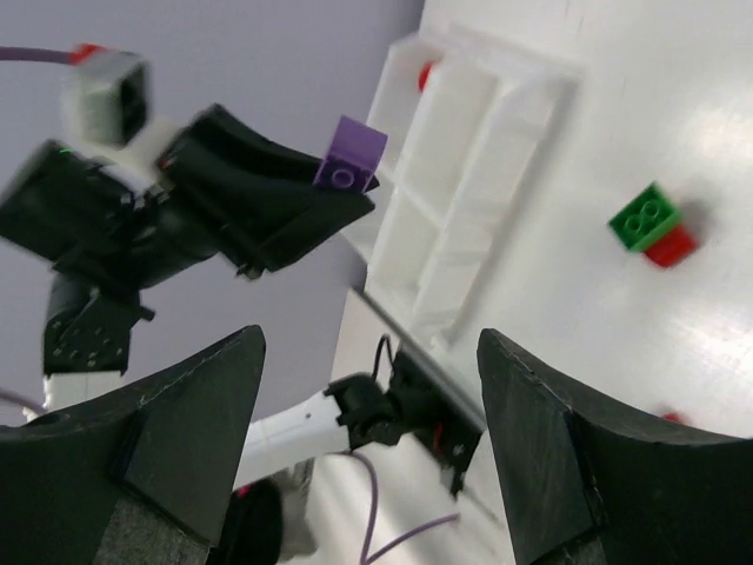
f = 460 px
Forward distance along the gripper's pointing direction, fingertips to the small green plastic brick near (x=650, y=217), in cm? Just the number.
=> 18.2
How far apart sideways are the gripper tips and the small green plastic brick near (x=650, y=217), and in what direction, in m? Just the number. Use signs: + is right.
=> +0.207
